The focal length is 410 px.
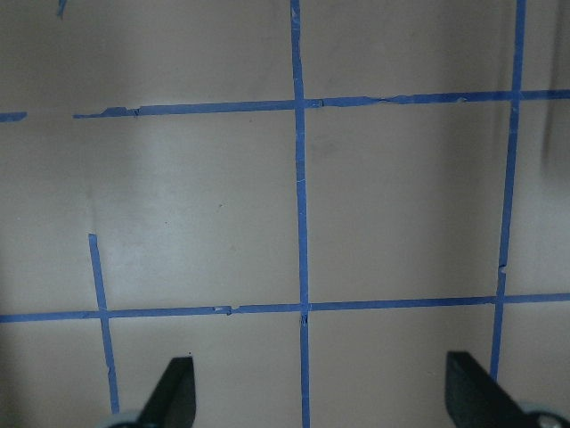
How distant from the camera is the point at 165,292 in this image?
19.83 inches

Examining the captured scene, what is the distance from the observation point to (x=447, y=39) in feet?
1.452

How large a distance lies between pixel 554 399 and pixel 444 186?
32.6 centimetres

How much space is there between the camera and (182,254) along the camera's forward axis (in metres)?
0.493

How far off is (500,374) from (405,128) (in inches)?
13.35

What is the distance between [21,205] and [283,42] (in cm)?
35.2

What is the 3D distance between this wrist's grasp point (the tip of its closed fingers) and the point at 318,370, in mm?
393

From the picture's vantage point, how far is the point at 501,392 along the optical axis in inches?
4.56

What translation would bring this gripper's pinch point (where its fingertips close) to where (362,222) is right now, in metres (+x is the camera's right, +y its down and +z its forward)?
(0.077, -0.048, 0.325)

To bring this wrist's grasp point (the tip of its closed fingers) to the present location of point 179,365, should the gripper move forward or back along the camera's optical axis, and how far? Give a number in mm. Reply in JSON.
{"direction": "back", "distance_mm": 23}

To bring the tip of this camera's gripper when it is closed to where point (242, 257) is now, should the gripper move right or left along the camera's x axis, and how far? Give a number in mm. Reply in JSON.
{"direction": "left", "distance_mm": 64}

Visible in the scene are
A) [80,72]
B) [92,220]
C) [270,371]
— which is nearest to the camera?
[80,72]

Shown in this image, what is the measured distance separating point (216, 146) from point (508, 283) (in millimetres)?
384

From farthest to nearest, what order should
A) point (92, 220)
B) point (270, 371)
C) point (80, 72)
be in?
point (270, 371)
point (92, 220)
point (80, 72)

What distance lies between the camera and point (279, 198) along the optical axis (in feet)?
1.571

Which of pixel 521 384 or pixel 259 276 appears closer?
pixel 259 276

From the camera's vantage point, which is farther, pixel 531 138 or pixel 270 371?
pixel 270 371

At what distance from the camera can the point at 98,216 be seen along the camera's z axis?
48.3 centimetres

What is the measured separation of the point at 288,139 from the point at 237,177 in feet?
0.237

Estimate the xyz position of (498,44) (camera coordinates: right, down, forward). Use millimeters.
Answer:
(227, -183, 444)

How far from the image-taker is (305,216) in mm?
484

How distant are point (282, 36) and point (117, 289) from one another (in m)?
0.351

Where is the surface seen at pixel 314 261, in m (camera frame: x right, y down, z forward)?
(0.033, 0.057, 0.496)

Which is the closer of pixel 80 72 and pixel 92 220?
pixel 80 72

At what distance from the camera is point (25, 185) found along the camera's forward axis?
0.475 meters

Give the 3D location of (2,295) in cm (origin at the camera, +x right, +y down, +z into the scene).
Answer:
(-34.8, 10.0, 50.4)

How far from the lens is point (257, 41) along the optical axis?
443 mm
